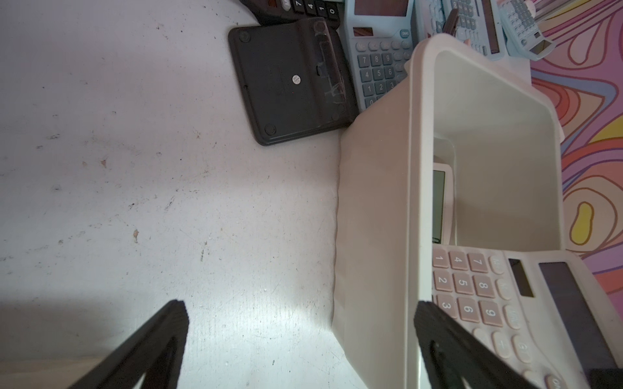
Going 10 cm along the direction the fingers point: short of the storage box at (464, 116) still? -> Yes.
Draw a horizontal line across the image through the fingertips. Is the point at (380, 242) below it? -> No.
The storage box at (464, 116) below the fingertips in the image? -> No.
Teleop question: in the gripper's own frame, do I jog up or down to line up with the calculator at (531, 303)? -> down
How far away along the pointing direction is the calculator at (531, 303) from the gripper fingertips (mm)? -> 64
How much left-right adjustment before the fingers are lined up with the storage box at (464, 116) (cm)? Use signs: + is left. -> -17.7
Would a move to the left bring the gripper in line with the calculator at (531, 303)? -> No.
